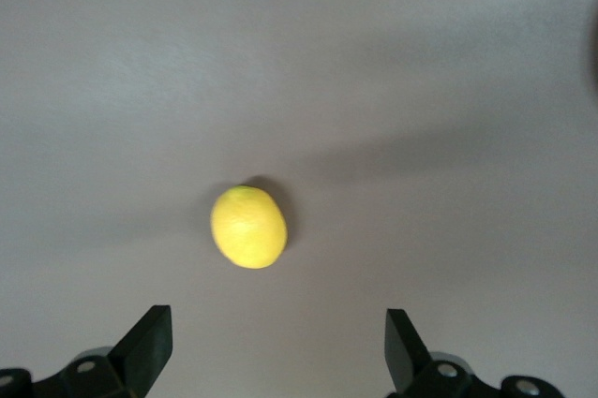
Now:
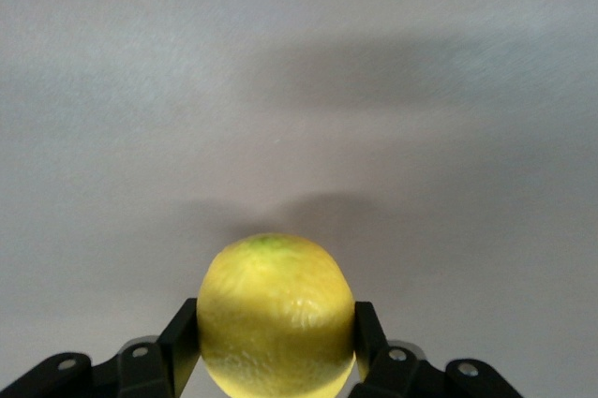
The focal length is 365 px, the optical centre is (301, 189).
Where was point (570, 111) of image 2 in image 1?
[414, 78]
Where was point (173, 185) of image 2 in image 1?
[214, 143]
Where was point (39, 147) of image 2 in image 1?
[143, 130]
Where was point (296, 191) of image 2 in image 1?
[278, 138]
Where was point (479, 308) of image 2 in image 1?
[391, 196]
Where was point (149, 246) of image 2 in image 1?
[203, 179]
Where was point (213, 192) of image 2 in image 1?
[235, 144]
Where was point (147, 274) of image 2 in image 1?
[203, 196]
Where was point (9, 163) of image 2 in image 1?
[128, 141]
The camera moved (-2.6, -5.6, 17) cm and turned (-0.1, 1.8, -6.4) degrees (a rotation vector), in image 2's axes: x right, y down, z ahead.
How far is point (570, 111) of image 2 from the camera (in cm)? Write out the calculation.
Same point in image 1: (414, 78)
Lens distortion: small
Corrected for the turn = (414, 78) rotated by (0.1, -1.8, 6.4) degrees = (413, 91)
Disparity in x = 413 - 570 = -157 px
Pixels from centre = 413 - 301 = 112 px
Depth = (focal length * move right - pixels from centre * move ahead) / disparity = (365 * (-2.6) - 112 * 17) / (-157) = (-949 - 1904) / (-157) = -2853 / (-157) = 18.2 cm
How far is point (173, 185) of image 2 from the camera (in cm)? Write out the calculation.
Same point in image 1: (214, 143)
Lens distortion: small
Corrected for the turn = (214, 143) rotated by (0.1, -1.8, 6.4) degrees = (208, 132)
Disparity in y = 132 - 185 = -53 px
Pixels from centre = 132 - 189 = -57 px
Depth = (focal length * move down - pixels from centre * move ahead) / disparity = (365 * (-5.6) - (-57) * 17) / (-53) = (-2044 - (-969)) / (-53) = -1075 / (-53) = 20.3 cm
